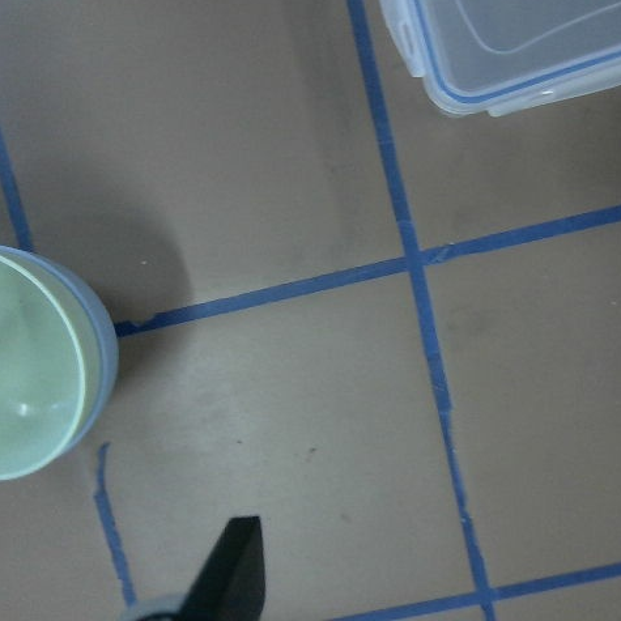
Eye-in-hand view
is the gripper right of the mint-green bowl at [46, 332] yes
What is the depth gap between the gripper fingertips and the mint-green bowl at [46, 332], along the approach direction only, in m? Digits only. 0.240
